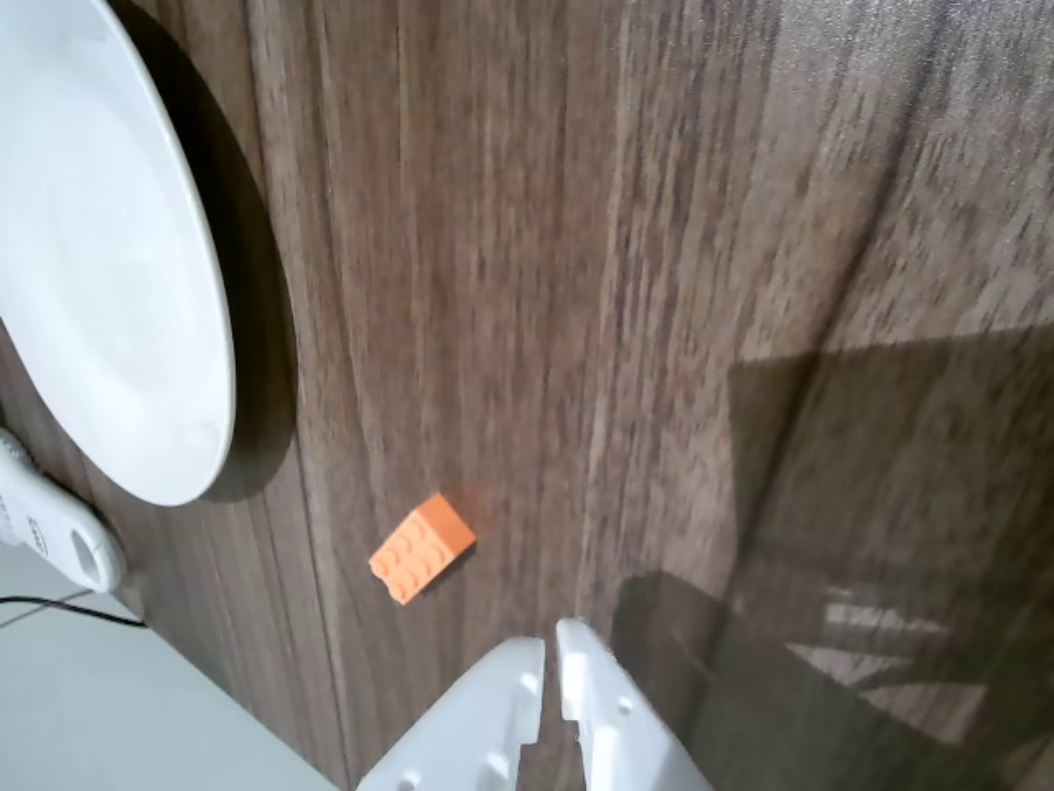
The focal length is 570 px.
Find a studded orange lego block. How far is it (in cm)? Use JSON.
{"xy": [424, 549], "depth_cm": 14.5}
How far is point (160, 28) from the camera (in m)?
0.15
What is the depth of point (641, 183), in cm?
9.4
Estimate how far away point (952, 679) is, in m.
0.09
